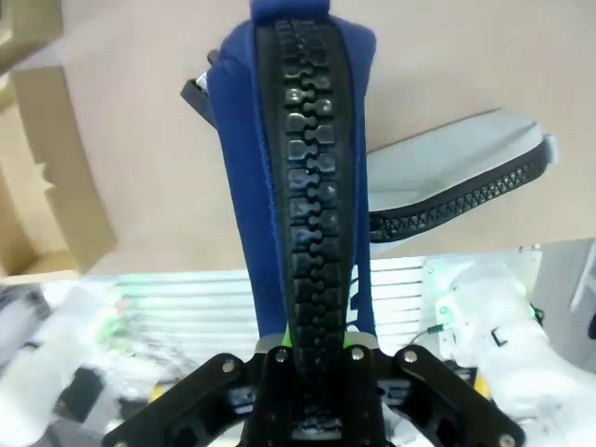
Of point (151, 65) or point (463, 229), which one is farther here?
point (463, 229)

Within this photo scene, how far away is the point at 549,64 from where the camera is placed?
264 millimetres

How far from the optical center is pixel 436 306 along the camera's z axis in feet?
1.762

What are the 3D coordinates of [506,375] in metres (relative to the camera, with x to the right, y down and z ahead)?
(0.268, 0.194, 0.341)

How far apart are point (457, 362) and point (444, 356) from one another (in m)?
0.051

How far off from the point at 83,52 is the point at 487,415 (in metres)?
0.460

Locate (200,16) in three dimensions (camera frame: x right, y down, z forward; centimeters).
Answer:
(-9.7, -20.7, 28.1)

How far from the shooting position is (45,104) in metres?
0.278

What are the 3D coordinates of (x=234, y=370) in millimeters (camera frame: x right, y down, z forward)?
(-25, 57, 120)

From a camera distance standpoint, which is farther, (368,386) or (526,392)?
(526,392)

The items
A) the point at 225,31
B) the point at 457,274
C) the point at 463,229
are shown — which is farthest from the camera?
the point at 457,274

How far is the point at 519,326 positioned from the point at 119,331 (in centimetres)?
73.8

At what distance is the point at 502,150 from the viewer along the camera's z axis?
0.247 meters

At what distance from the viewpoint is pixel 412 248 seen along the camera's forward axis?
0.366 metres

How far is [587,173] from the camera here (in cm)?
30.4

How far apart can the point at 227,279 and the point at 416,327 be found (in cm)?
35.8

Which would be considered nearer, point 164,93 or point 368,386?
point 368,386

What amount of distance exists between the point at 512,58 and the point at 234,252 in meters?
0.382

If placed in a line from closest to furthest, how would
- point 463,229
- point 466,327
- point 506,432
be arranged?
point 506,432, point 463,229, point 466,327

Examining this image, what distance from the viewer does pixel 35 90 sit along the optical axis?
26.1cm

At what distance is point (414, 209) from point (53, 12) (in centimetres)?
44.5

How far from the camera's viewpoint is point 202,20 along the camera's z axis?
28.3 cm

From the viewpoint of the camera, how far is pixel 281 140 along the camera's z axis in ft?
0.314
